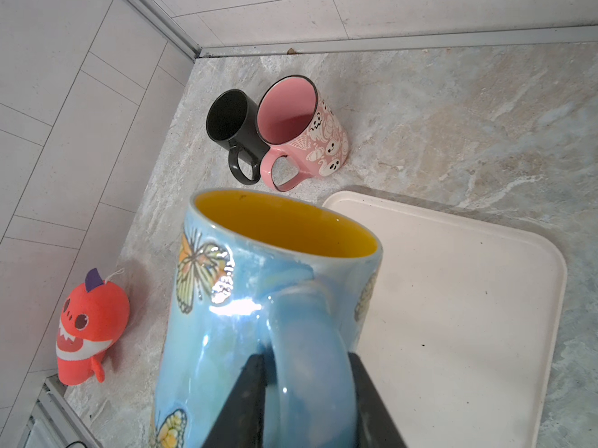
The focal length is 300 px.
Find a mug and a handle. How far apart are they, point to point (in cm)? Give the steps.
Mug: at (277, 262), depth ≈ 9.5 cm
Handle: at (310, 354), depth ≈ 7.6 cm
Offset across the image ≈ 2.0 cm
Depth offset = 9.5 - 7.6 = 1.9 cm
Total distance = √(offset across the image² + depth offset²) = √(2.0² + 1.9²) = 2.8 cm
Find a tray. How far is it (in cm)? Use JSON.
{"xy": [458, 339], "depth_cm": 31.9}
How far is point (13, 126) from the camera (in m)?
0.511
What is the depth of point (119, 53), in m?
0.616
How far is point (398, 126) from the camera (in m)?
0.419
